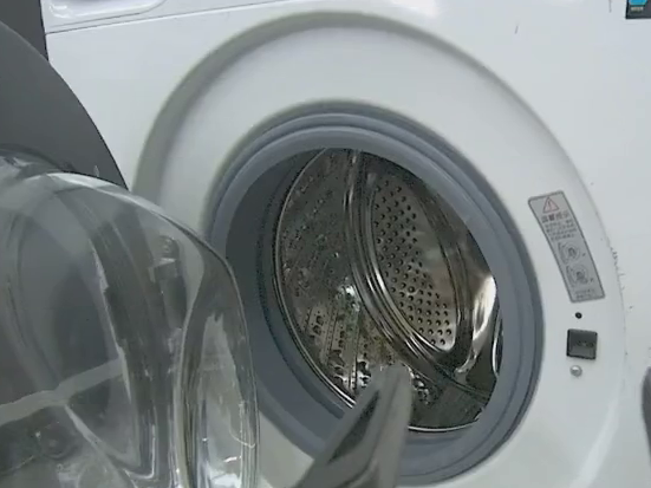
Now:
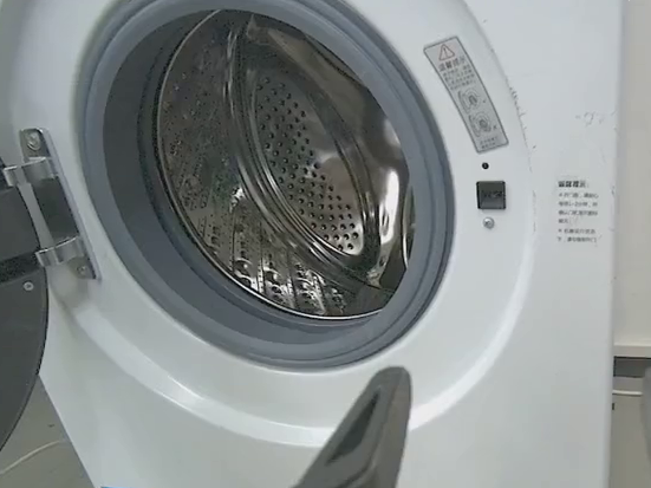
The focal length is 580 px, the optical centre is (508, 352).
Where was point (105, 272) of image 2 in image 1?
[210, 365]
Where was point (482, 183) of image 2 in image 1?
[573, 332]
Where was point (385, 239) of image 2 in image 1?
[477, 340]
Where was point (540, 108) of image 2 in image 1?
[641, 270]
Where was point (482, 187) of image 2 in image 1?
[573, 335]
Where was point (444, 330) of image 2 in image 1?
[519, 468]
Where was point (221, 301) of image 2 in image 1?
[310, 403]
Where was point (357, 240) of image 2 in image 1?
[450, 339]
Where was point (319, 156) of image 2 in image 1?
[425, 258]
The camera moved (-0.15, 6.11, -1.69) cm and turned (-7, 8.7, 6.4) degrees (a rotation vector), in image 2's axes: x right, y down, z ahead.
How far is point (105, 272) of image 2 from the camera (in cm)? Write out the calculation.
In image 1: (210, 365)
Lens distortion: small
Corrected for the turn = (210, 365) rotated by (7, -8.7, -6.4) degrees = (88, 334)
Shift in y = 334 - 272 = 62 px
Pixels from centre = 334 - 352 = -18 px
Depth = (focal length × move down - pixels from centre × move ahead) / shift = (580 × 6.11 - (-18) × (-1.69)) / 62 = (3543.8 - 30.42) / 62 = 3513.38 / 62 = 56.7 cm
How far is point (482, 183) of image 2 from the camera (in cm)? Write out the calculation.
In image 1: (573, 332)
Lens distortion: small
Corrected for the turn = (573, 332) rotated by (7, -8.7, -6.4) degrees = (478, 258)
Shift in y = 258 - 183 = 75 px
Pixels from centre = 258 - 352 = -94 px
Depth = (focal length × move down - pixels from centre × move ahead) / shift = (580 × 6.11 - (-94) × (-1.69)) / 75 = (3543.8 - 158.86) / 75 = 3384.94 / 75 = 45.1 cm
